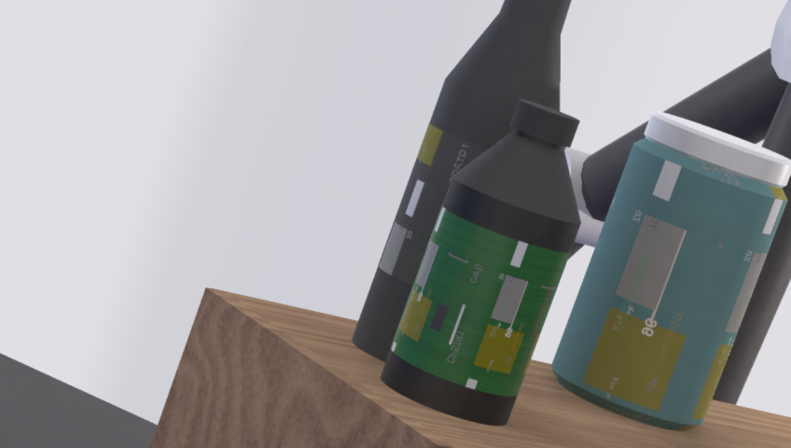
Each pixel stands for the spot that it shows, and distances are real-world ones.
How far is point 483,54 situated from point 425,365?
0.529 ft

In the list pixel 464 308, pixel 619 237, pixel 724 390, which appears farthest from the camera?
pixel 724 390

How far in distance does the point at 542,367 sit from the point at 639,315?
0.090 meters

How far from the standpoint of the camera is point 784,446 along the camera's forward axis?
4.491 ft

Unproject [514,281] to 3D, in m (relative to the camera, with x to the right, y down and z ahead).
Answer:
(0.054, 0.026, 1.121)

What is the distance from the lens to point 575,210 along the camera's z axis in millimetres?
1136

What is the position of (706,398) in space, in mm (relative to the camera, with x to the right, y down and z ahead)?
(164, 92, 1296)

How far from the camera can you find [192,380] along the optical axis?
3.986 ft

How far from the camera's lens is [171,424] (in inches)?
48.11

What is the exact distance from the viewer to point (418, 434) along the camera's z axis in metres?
1.066

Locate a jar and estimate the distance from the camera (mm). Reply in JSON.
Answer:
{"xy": [672, 273], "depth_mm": 1267}

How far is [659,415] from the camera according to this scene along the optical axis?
4.195 feet

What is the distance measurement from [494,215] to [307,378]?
11.6 centimetres

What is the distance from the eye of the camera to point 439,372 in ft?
3.695

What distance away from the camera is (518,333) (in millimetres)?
1129

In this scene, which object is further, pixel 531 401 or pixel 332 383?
pixel 531 401

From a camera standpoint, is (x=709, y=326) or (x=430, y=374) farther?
(x=709, y=326)

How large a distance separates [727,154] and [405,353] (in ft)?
0.747
